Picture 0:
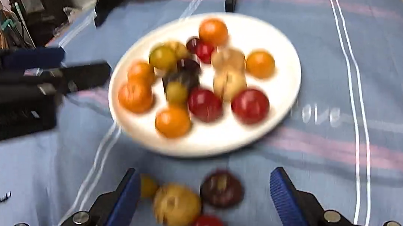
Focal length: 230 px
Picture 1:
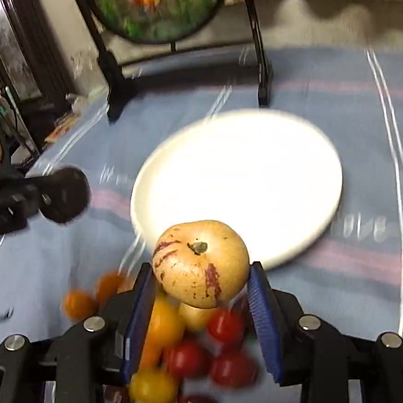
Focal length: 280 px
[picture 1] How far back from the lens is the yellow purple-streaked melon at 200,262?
10.4 cm.
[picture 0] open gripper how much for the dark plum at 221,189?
4.2 cm.
